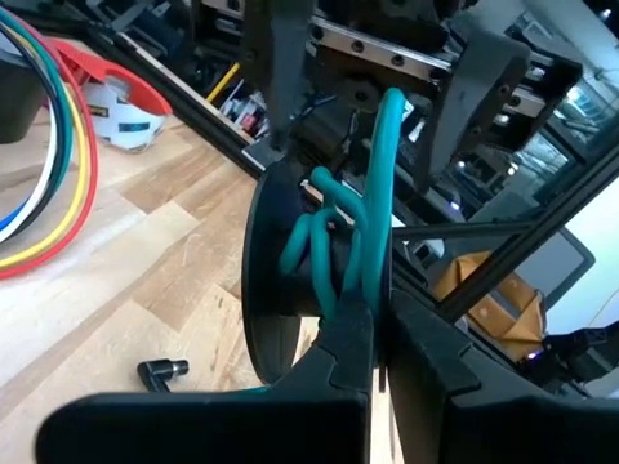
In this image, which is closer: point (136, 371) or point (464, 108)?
point (464, 108)
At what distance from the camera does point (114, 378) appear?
~25.7 cm
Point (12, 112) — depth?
~33.3 cm
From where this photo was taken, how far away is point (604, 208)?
~246.0 cm
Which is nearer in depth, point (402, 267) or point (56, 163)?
point (56, 163)
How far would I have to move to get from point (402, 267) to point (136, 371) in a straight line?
~58.0 cm
